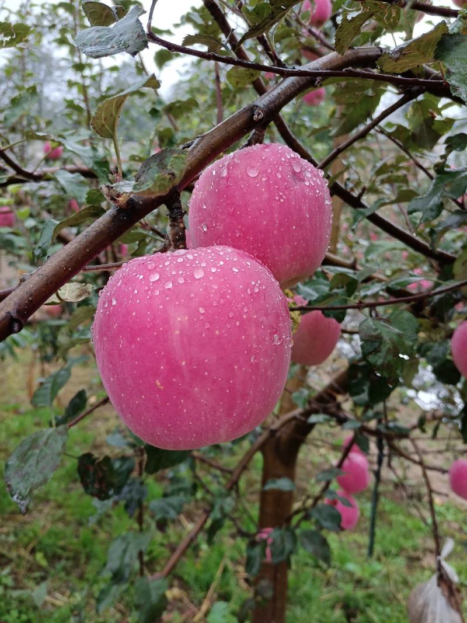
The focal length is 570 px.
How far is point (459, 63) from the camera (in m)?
0.30
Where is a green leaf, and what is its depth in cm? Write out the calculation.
Pixel: (34, 463)
Edge pixels: (11, 498), (59, 426)
Span in pixels = √((59 − 11)² + (498 − 426)²) = 87 px
Physical span ≈ 6.7 cm
Depth = focal length × physical span / span in pixels = 570 × 6.7 / 87 = 43.9 cm
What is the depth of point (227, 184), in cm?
33.5
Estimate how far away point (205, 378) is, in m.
0.29
